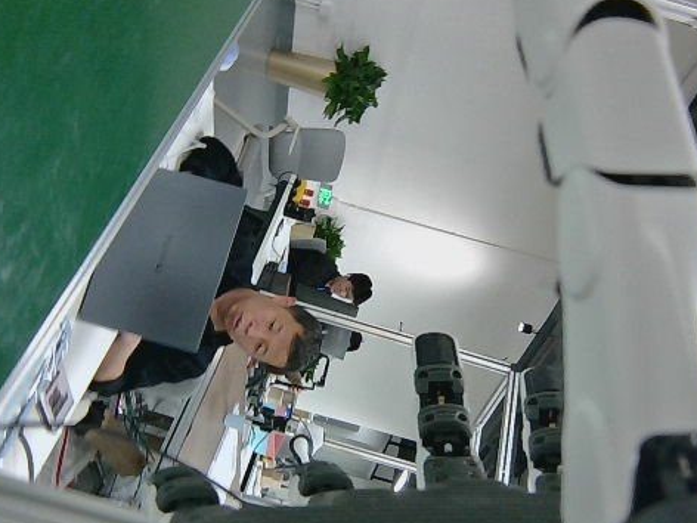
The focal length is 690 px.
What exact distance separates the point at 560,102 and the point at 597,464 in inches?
3.88

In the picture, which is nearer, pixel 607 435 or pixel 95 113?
pixel 607 435

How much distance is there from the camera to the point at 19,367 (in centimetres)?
45.7

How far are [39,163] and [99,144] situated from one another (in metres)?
0.077

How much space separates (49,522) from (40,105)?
323 millimetres

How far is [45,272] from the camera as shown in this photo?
0.456 m

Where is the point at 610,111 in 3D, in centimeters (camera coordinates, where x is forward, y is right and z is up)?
(15.6, 6.0, 3.4)

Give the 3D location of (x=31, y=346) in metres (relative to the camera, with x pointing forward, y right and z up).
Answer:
(0.464, -0.211, -0.057)

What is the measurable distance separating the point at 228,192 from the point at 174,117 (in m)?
0.631

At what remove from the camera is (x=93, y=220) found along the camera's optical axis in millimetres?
508

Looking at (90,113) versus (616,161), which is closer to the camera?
(616,161)

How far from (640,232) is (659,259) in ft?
0.034

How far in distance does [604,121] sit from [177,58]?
509 mm

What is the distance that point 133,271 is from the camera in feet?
4.016

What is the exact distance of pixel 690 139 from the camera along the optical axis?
0.151m

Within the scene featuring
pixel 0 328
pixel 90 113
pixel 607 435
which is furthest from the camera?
pixel 90 113

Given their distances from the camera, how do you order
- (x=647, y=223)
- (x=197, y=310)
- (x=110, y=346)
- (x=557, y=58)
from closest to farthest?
(x=647, y=223) < (x=557, y=58) < (x=197, y=310) < (x=110, y=346)

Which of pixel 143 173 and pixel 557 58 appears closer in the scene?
pixel 557 58

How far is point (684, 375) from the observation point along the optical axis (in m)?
0.099

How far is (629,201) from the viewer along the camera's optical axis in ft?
0.466

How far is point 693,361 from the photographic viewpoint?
10.0 centimetres

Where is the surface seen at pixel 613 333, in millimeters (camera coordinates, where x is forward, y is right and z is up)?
(113, 45, -12)

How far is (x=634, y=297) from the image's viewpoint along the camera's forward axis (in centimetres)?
12.1
